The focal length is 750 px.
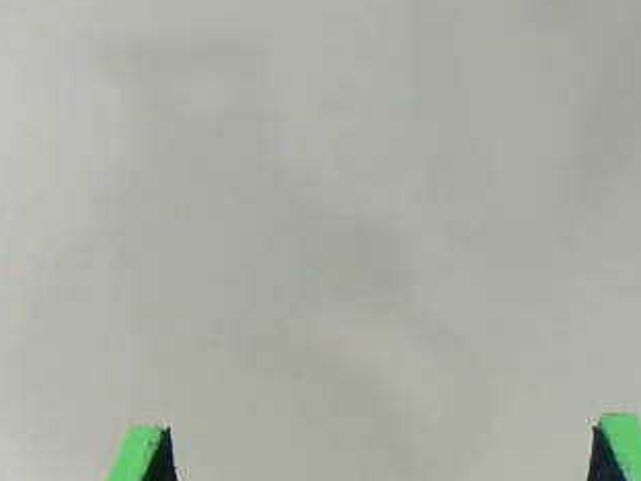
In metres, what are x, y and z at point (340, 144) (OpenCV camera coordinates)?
(0.009, -0.045, 0.350)

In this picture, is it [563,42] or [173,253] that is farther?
[173,253]

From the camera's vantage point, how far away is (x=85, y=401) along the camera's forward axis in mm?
366

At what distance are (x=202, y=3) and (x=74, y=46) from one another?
7.3 centimetres

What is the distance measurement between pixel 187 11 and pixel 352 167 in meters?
0.118

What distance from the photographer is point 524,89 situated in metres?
0.338

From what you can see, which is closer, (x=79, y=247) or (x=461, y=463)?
(x=461, y=463)

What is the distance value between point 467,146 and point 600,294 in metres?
0.093

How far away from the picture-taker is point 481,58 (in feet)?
1.120

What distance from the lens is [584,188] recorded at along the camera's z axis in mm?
332

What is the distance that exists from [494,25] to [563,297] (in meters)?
0.133

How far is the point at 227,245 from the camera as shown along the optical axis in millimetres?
357

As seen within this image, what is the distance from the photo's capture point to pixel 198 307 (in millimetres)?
358

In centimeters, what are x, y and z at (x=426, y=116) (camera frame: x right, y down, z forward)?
(4.9, -5.8, 34.4)

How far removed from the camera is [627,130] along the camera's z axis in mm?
330

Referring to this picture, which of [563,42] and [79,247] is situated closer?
[563,42]

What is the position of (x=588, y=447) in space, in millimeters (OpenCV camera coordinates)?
(125, 98, 327)

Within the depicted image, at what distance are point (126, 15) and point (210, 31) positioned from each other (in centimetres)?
4.9

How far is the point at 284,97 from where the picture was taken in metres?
0.355

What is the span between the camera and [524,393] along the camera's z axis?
13.11 inches

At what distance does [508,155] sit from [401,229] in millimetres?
61
